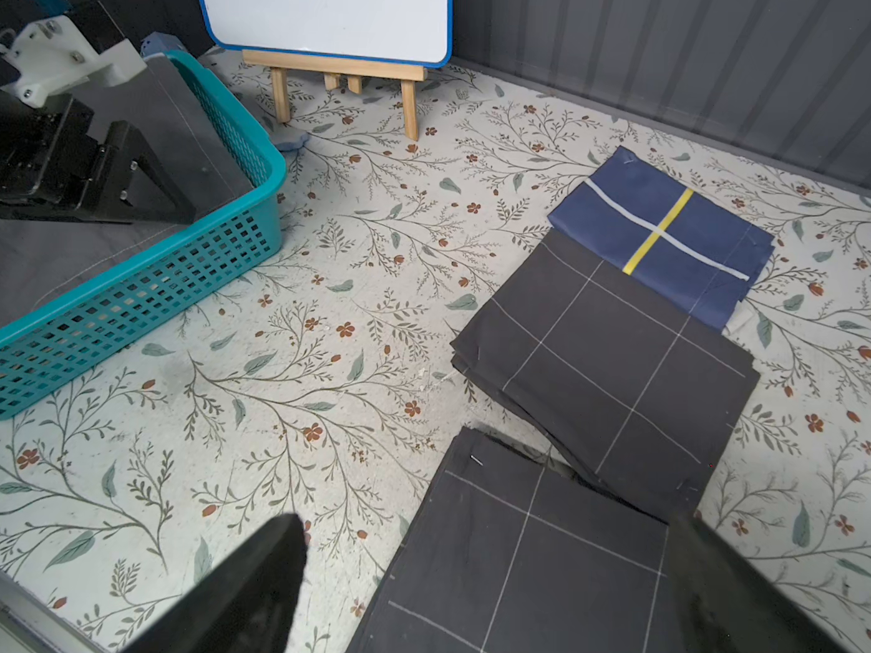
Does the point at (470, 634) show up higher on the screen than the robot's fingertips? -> No.
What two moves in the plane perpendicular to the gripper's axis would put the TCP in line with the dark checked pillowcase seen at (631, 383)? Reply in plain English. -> Aligning the claw with the dark checked pillowcase seen at (631, 383) in the end effector's frame takes 124 millimetres to the right and 144 millimetres down.
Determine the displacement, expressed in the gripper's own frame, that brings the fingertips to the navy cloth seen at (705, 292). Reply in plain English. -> The fingertips will meet the navy cloth seen at (705, 292) after a gripper-frame move of 214 millimetres to the right, 95 millimetres down and 320 millimetres forward.
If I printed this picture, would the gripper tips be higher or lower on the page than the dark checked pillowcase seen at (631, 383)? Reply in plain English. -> The gripper tips are lower in the picture.
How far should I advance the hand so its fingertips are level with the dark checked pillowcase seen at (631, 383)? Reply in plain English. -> The remaining forward travel before the fingers are even with the dark checked pillowcase seen at (631, 383) is 246 millimetres.
